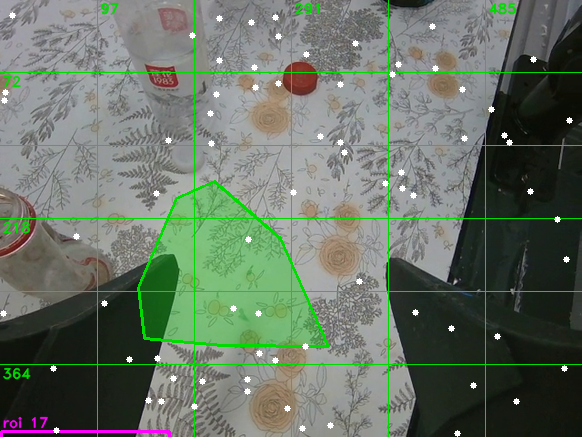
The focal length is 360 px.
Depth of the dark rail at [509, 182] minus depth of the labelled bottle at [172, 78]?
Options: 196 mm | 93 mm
93 mm
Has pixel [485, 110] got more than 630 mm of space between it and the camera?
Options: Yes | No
No
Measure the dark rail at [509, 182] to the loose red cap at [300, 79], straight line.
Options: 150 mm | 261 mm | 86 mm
261 mm
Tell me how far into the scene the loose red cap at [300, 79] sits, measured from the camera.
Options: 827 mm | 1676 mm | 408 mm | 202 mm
408 mm
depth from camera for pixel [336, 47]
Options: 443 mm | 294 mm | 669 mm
443 mm
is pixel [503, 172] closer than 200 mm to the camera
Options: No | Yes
No
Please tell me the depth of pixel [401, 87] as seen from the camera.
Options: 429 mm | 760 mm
429 mm
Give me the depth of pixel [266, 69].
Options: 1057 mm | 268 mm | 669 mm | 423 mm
423 mm
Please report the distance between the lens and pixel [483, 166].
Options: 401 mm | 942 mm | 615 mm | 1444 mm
401 mm
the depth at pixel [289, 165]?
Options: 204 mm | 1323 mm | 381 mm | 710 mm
381 mm
